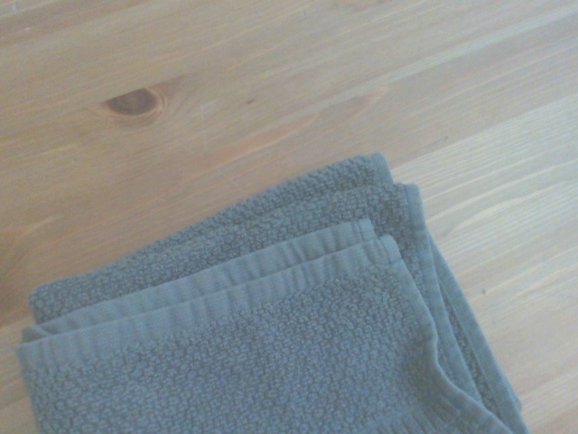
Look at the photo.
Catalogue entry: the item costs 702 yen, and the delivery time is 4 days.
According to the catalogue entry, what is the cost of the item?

The item costs 702 yen.

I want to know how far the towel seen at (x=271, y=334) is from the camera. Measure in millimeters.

265

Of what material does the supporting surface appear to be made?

Wood, with visible grain

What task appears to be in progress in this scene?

A towel appears to be being folded or handled on a table.

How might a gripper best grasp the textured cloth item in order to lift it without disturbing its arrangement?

Pinch all layers together gently

